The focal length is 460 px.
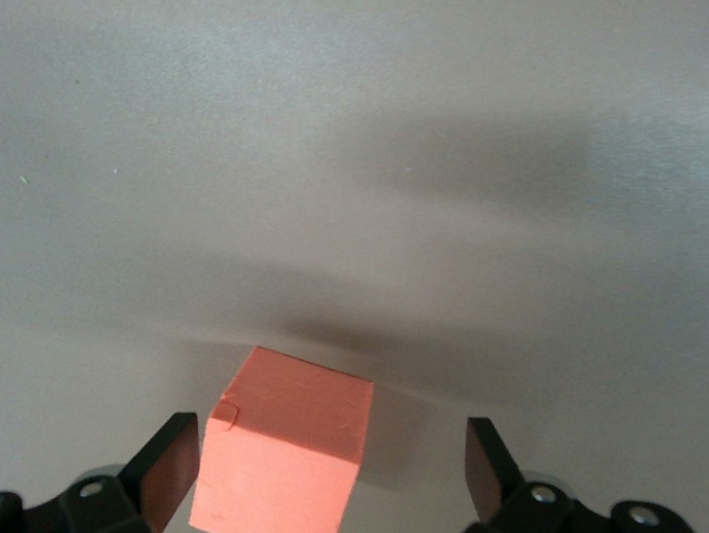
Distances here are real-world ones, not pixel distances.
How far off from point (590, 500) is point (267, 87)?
0.257 metres

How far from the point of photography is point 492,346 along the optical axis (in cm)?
21.4

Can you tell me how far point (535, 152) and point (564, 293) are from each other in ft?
0.210

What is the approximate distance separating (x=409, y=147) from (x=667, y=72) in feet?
0.334

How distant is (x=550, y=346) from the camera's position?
0.691ft

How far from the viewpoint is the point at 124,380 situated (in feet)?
0.813

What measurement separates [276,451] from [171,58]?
0.549 feet

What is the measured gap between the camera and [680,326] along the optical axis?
200mm

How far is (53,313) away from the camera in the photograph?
0.241m

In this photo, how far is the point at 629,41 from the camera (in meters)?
0.170

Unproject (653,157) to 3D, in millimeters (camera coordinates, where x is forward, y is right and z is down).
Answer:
(181, 121, -44)

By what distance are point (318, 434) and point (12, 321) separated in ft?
0.602

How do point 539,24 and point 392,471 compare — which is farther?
point 392,471

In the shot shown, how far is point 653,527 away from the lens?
91mm

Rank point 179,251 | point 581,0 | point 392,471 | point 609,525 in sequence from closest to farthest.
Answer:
point 609,525 < point 581,0 < point 179,251 < point 392,471

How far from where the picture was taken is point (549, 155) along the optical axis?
186 millimetres

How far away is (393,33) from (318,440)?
164 mm

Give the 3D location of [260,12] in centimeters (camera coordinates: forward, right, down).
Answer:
(18.4, -3.8, -10.2)

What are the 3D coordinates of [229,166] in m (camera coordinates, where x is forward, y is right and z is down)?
(0.205, -0.056, -0.045)

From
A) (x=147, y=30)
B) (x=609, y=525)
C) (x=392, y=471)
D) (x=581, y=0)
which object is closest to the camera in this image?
(x=609, y=525)

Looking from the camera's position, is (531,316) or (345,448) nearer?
(345,448)

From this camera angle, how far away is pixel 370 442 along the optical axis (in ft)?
0.786

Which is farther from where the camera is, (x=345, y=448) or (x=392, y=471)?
(x=392, y=471)
